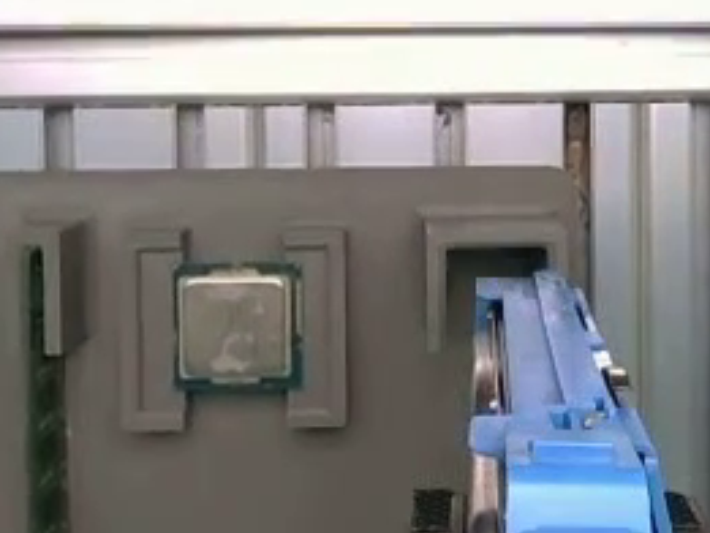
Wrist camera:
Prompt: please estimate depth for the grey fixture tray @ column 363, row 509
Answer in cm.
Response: 32.5 cm

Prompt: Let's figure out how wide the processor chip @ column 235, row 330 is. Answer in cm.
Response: 3.5 cm

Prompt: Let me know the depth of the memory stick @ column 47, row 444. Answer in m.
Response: 0.304 m

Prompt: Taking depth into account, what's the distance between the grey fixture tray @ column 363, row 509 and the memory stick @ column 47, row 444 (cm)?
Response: 9.3 cm

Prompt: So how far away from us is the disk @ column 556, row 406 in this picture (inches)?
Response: 6.0 in

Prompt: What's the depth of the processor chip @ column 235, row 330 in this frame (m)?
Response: 0.310 m

